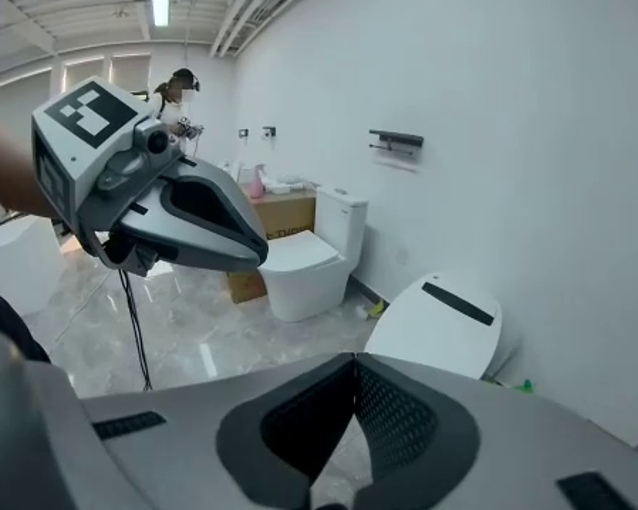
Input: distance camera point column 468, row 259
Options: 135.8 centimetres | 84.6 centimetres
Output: 84.6 centimetres
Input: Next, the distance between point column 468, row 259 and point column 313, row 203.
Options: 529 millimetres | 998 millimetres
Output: 998 millimetres
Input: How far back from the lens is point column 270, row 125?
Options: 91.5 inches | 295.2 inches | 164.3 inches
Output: 91.5 inches
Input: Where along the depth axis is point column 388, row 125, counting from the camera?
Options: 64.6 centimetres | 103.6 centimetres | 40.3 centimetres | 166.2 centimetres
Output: 103.6 centimetres
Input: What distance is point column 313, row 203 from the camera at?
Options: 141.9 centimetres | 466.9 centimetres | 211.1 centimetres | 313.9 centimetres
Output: 141.9 centimetres
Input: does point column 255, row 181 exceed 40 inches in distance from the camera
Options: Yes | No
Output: Yes
